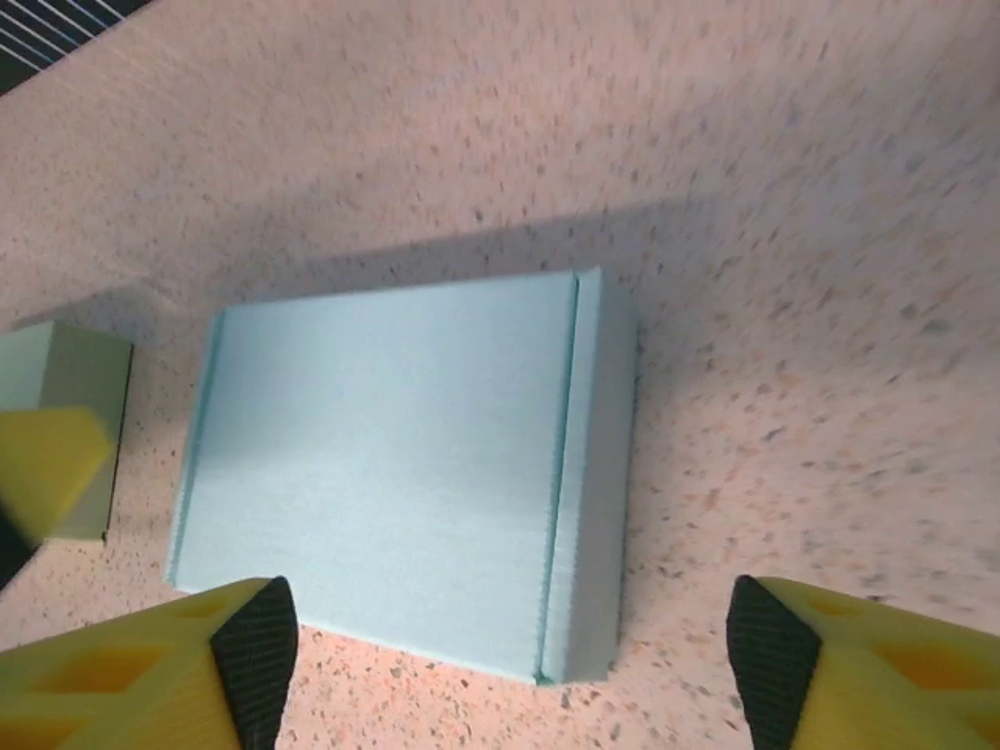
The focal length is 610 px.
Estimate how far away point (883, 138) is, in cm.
16.7
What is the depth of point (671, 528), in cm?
17.3
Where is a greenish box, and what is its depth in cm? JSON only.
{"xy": [91, 375], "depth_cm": 30.6}
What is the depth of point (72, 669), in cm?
6.7
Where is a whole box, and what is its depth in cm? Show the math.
Location: (391, 461)
Opposite edges: (390, 646), (415, 286)
Span in the image = sqrt((415 - 390)**2 + (646 - 286)**2) = 361 px
True span ~ 10.0 cm
Depth = focal length * true span / span in the image = 610 * 10.0 / 361 = 16.9 cm
